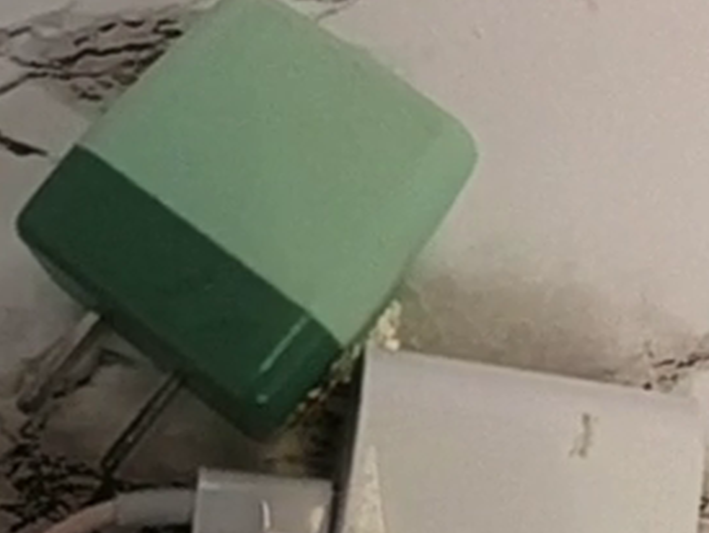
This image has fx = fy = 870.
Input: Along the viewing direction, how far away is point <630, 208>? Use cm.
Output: I'd estimate 13.3 centimeters.
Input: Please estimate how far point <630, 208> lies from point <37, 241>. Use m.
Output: About 0.088 meters, straight-line.
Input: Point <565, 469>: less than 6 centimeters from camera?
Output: no
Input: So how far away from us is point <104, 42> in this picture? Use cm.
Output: Point <104, 42> sits about 13.3 centimeters away.
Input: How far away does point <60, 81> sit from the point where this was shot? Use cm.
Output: Point <60, 81> sits about 13.1 centimeters away.
